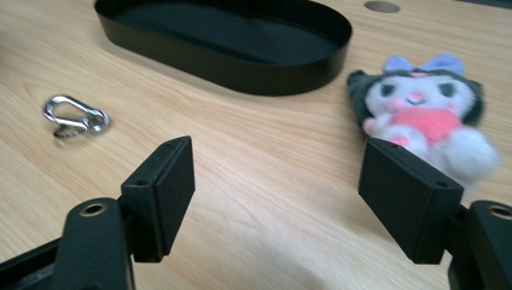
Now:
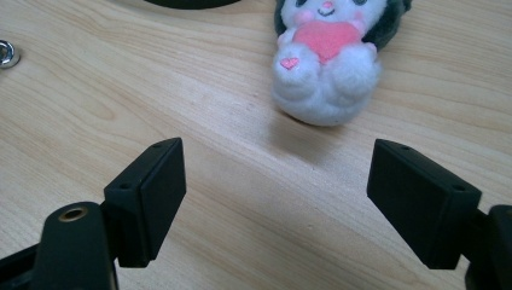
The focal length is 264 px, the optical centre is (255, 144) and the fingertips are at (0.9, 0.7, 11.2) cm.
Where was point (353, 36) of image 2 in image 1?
[456, 122]
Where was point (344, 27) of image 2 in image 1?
[446, 113]
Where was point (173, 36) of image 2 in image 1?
[250, 117]
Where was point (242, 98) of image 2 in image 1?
[323, 177]
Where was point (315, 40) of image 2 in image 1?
[421, 123]
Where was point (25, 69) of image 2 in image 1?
[112, 136]
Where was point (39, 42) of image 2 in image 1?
[127, 114]
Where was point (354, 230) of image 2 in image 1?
out of view
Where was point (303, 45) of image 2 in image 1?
[409, 127]
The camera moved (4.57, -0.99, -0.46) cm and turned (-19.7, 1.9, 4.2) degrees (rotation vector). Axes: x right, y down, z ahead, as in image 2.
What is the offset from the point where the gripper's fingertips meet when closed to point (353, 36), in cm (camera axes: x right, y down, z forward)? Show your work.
Match in image 1: (456, 122)
Lens distortion: small
With the camera's turn undone = (456, 122) rotated by (19.7, -1.9, -4.2) degrees = (457, 10)
Parallax in x = 457 - 353 = 104 px
Pixels from centre = 457 - 255 = 202 px
Depth = (focal length * move right - pixels from centre * move ahead) / parallax = (264 * 4.57 - 202 * (-0.46)) / 104 = (1206.48 - (-92.92)) / 104 = 1299.4 / 104 = 12.5 cm
Right of the camera = (x - centre x) * depth / focal length = (353 - 255) * 12.5 / 264 = 4.6 cm
Down from the camera = (y - centre y) * depth / focal length = (36 - 144) * 12.5 / 264 = -5.1 cm
Offset = (right, down, depth) - fingertips = (4.6, -5.1, 12.5) - (0.9, 0.7, 11.2) = (3.7, -5.8, 1.3) cm
Is that point where the fingertips would close? no
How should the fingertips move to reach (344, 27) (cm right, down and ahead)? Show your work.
Match in image 1: (446, 113)
Lens distortion: small
With the camera's turn undone = (446, 113) rotated by (19.7, -1.9, -4.2) degrees = (448, -1)
Parallax in x = 448 - 344 = 104 px
Pixels from centre = 448 - 255 = 193 px
Depth = (focal length * move right - pixels from centre * move ahead) / parallax = (264 * 4.57 - 193 * (-0.46)) / 104 = (1206.48 - (-88.78)) / 104 = 1295.26 / 104 = 12.5 cm
Right of the camera = (x - centre x) * depth / focal length = (344 - 255) * 12.5 / 264 = 4.2 cm
Down from the camera = (y - centre y) * depth / focal length = (27 - 144) * 12.5 / 264 = -5.5 cm
Offset = (right, down, depth) - fingertips = (4.2, -5.5, 12.5) - (0.9, 0.7, 11.2) = (3.3, -6.2, 1.3) cm
Is that point where the fingertips would close? no
